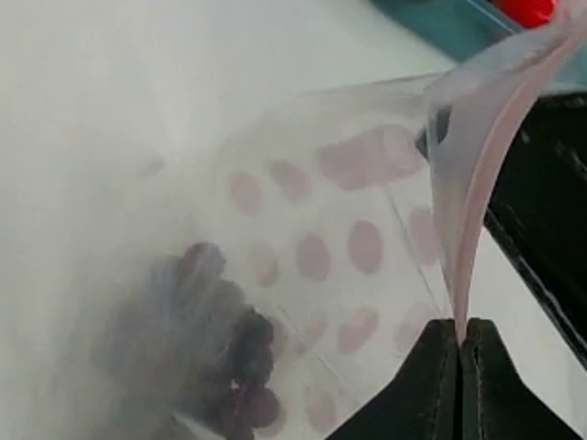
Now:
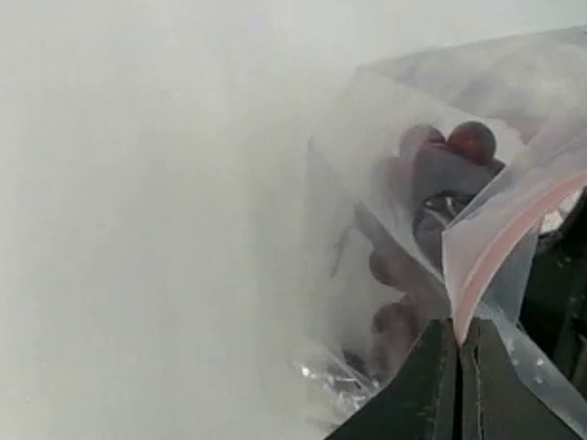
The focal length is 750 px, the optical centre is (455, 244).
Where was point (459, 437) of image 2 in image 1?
on the gripper
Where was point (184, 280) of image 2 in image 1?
out of view
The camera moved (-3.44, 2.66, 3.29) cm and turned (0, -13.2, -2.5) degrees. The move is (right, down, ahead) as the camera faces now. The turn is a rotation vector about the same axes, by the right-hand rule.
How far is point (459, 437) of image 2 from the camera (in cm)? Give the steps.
In image 1: it moves with the camera, so can't triangulate
Depth ≈ 8.9 cm
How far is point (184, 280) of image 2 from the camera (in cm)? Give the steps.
In image 1: out of view, so can't triangulate
Depth ≈ 34.2 cm
